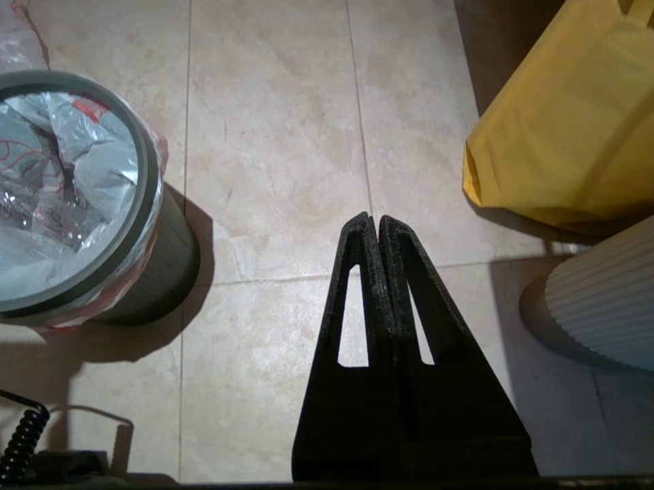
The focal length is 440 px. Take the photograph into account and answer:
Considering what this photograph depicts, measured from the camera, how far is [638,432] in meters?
0.633

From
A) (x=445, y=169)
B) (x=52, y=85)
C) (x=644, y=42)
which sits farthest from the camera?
(x=445, y=169)

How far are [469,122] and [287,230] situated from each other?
381 millimetres

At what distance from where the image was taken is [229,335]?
67.1cm

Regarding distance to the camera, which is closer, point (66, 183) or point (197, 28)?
point (66, 183)

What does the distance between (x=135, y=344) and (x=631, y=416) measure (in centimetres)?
74.6

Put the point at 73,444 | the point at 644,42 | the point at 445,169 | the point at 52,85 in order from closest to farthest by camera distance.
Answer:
the point at 644,42 → the point at 52,85 → the point at 73,444 → the point at 445,169

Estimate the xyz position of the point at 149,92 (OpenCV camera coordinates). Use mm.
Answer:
(-317, -273, 807)

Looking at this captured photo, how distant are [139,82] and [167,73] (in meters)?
0.051

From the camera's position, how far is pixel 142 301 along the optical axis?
584 millimetres

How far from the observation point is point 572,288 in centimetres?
54.8

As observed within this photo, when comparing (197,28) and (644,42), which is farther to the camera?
(197,28)

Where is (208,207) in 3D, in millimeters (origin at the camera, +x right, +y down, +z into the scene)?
(-192, -61, 733)

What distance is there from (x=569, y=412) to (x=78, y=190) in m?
0.728

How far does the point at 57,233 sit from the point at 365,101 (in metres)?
0.532

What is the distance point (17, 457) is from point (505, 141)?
0.648 m

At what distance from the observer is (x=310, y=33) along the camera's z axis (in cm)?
83.8

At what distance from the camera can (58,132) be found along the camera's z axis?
0.494 metres

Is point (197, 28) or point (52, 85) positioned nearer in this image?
point (52, 85)

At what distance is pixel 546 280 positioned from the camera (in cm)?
62.7

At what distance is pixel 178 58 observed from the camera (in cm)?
82.7

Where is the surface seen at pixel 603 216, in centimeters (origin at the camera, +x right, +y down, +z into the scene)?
(40.1, -4.2, 62.3)

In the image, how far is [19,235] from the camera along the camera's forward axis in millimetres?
481
